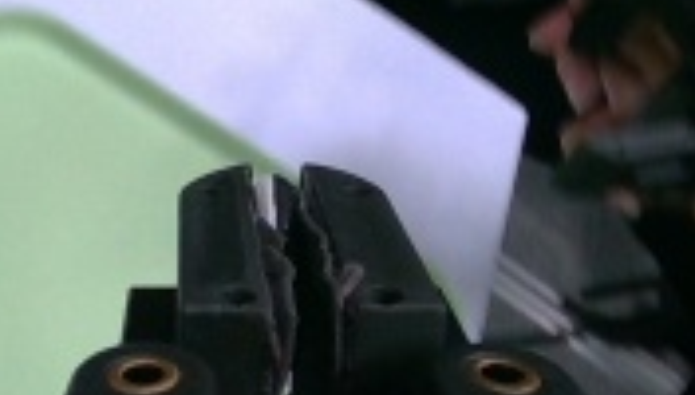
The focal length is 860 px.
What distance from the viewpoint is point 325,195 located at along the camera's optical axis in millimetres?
104

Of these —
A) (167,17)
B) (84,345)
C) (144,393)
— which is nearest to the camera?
(144,393)

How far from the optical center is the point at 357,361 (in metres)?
0.079

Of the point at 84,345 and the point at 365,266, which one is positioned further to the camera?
the point at 84,345

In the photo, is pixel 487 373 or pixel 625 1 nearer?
pixel 487 373

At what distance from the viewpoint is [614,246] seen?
5.325ft

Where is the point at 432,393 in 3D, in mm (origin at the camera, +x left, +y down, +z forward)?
(-7, 16, 74)

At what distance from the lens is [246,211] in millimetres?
100

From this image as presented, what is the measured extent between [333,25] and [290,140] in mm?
117

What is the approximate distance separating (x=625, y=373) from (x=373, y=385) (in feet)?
4.809

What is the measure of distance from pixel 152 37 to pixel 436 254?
183 millimetres

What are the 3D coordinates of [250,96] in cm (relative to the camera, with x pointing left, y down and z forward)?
(5.1, -5.3, 44.8)

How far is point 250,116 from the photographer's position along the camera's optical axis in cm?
43.8

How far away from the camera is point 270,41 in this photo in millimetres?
487

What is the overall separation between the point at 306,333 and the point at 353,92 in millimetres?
414

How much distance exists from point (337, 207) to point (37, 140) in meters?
0.283

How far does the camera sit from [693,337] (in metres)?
0.471

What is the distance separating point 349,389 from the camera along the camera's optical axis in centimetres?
8.0

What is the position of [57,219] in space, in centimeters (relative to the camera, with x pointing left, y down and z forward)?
(11.7, 0.9, 33.2)

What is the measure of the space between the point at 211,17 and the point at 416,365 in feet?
1.368

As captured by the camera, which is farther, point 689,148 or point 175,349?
point 689,148

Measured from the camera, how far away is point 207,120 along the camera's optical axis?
39.8 centimetres

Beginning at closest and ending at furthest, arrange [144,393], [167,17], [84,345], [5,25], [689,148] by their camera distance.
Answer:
1. [144,393]
2. [689,148]
3. [84,345]
4. [5,25]
5. [167,17]
